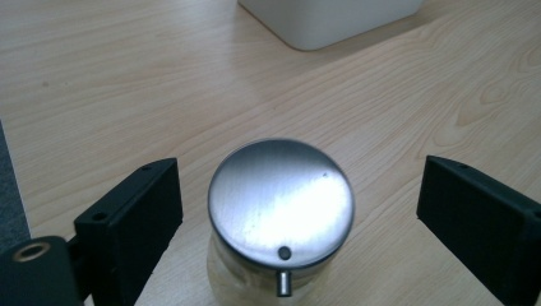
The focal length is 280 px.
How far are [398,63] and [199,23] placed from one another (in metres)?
0.25

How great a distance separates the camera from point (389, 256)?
0.634 feet

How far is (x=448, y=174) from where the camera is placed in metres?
0.08

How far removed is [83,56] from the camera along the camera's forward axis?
292mm

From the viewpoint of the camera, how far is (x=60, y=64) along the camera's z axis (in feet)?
0.93

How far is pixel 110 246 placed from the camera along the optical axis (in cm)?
6.1

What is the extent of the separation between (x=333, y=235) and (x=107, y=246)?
0.07m

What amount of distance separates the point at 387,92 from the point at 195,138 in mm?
206

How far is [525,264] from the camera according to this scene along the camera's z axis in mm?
63

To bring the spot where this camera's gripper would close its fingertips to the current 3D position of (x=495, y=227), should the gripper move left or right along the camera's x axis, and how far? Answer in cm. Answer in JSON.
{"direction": "right", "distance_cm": 4.7}

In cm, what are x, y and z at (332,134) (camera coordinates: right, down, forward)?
(5.7, -1.7, 25.6)

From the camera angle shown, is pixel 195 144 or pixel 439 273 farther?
pixel 195 144

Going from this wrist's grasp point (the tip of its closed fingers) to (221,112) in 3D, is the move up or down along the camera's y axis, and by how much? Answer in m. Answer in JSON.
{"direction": "up", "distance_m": 0.045}

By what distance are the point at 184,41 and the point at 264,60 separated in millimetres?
98

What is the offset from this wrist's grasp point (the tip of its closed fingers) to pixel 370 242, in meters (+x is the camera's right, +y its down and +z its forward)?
(0.062, 0.057, 0.085)

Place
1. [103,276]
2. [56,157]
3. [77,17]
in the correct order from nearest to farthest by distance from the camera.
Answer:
[103,276] < [56,157] < [77,17]

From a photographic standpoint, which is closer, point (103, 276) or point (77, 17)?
point (103, 276)

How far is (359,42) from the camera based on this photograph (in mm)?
351

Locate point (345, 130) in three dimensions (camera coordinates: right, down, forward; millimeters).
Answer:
(70, -21, 260)

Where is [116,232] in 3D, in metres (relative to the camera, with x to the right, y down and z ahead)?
(-0.035, 0.018, 0.062)

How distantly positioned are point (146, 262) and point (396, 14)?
1.391ft

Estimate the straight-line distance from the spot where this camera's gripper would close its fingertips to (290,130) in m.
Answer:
0.14

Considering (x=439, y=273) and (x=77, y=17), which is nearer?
(x=439, y=273)

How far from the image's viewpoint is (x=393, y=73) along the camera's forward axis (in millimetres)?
319

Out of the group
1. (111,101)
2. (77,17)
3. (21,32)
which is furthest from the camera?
(77,17)

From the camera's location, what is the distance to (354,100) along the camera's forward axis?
0.938ft

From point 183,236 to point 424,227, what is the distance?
0.581ft
